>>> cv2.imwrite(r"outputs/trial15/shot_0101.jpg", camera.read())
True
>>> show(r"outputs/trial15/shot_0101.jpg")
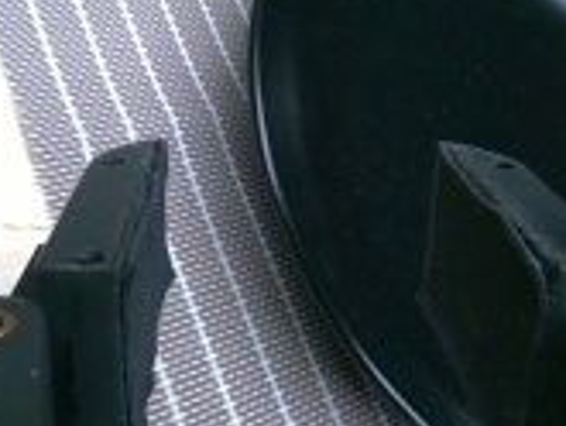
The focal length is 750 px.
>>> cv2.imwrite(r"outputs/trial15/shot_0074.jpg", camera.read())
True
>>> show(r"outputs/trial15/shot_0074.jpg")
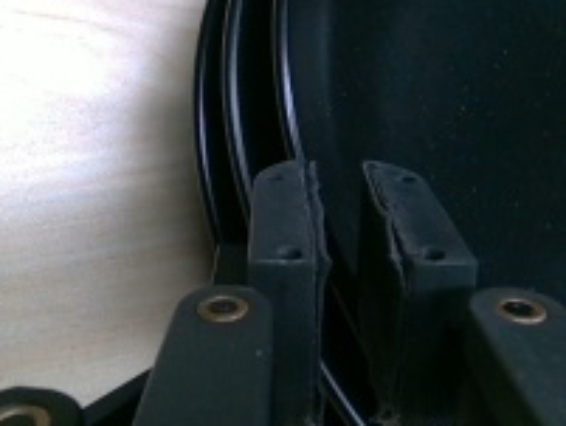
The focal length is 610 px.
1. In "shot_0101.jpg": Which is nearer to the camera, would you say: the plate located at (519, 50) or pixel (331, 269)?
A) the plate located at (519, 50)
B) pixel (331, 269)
B)
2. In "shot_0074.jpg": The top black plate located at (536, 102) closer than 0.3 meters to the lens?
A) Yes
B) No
A)
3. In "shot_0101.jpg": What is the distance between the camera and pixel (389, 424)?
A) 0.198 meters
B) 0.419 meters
A)
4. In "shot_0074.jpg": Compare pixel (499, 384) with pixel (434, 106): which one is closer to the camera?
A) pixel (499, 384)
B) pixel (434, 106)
A)
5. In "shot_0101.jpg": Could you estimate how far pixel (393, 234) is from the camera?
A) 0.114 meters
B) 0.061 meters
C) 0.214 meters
C)
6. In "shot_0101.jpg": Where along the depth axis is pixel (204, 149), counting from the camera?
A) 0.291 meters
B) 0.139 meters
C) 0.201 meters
C)
